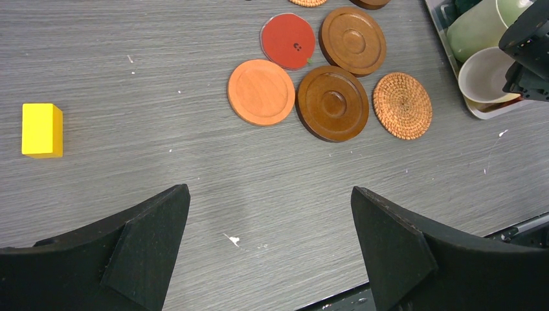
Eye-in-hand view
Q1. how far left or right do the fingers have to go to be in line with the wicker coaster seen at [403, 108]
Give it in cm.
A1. right 20.1 centimetres

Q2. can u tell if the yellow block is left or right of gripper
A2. left

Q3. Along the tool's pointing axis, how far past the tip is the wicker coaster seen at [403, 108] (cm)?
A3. 24.7 centimetres

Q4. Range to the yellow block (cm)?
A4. 27.0 centimetres

